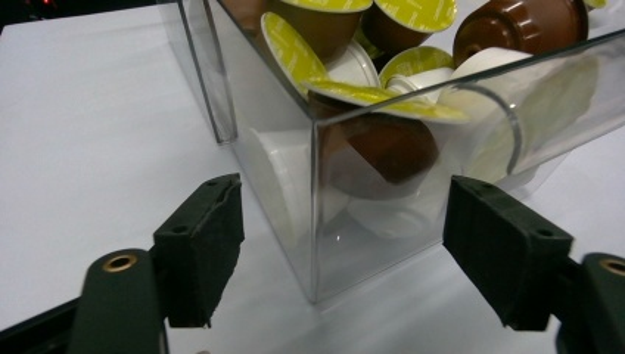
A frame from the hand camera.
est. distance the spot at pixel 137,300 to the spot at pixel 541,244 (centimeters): 8
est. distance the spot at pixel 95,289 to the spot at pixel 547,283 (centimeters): 9
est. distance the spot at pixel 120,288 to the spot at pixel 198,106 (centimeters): 29
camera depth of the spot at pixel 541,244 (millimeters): 68
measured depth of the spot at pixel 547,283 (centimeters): 7
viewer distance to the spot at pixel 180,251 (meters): 0.07
